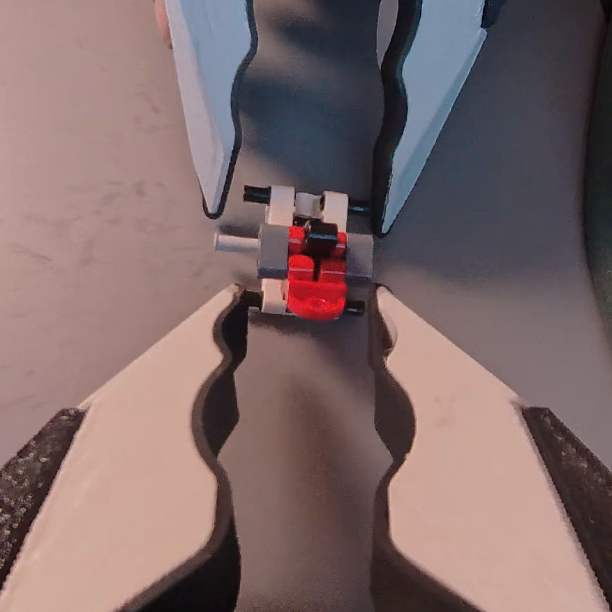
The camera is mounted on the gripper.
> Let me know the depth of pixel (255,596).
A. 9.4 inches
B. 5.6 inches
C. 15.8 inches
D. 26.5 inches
B.
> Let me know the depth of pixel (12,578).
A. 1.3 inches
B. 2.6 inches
B.
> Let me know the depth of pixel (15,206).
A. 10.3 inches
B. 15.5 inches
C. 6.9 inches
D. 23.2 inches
C.
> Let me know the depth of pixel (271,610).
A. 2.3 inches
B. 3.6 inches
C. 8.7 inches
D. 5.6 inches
D.
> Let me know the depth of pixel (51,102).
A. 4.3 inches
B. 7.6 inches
B.
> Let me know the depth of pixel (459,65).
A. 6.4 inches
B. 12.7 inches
A.
